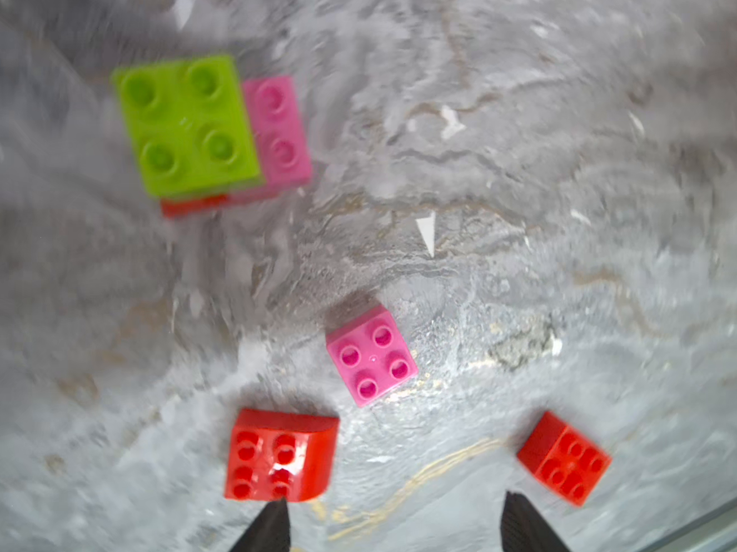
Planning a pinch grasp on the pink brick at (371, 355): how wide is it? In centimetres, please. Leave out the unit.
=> 3.1
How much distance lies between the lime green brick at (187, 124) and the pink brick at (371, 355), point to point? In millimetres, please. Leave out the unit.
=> 103
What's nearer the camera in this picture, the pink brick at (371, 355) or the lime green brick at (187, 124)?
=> lime green brick
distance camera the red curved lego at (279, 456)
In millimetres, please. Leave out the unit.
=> 159
